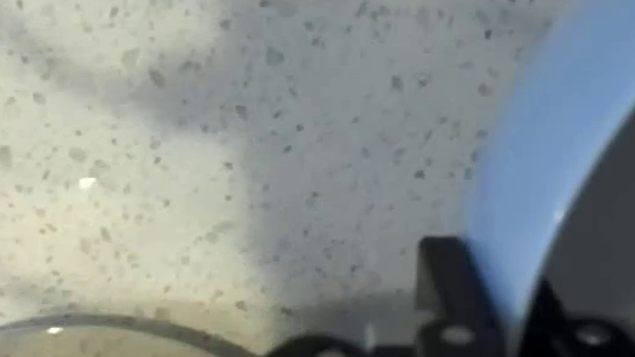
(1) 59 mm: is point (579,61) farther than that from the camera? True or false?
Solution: True
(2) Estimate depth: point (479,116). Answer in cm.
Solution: 22.9
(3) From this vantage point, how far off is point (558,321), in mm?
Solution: 133
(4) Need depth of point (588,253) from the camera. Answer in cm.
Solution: 19.1
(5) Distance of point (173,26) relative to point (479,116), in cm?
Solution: 8.0
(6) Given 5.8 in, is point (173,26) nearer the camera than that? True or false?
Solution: False
